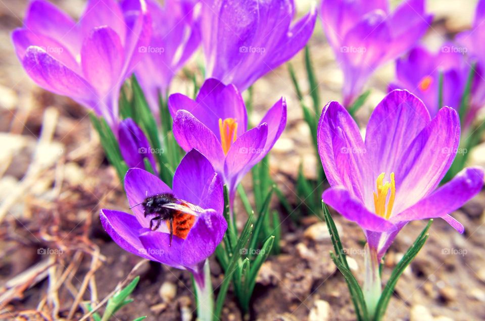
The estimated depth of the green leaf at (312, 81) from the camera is 21.8 centimeters.
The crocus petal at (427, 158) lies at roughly 15.5 centimeters from the camera.
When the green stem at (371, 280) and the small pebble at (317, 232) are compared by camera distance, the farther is the small pebble.
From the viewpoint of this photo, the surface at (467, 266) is 21.5 centimeters away.
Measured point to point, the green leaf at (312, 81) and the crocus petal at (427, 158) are 7.0 centimeters apart.
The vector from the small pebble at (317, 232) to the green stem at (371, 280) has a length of 4.0 centimeters.
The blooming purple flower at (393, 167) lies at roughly 16.1 centimeters from the camera.
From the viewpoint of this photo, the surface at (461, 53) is 22.7 centimeters away.
